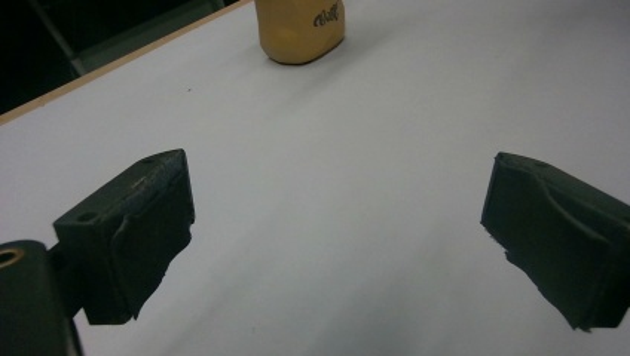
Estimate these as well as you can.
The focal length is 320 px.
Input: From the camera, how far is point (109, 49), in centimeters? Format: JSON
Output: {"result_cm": 145.1}
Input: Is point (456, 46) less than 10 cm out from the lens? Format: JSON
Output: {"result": false}
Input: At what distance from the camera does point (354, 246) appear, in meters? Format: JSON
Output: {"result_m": 0.153}
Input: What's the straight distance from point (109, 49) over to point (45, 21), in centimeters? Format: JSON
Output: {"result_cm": 25.3}
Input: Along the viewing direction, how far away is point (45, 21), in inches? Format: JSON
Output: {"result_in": 47.8}
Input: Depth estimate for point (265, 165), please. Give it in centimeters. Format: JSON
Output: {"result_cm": 20.7}
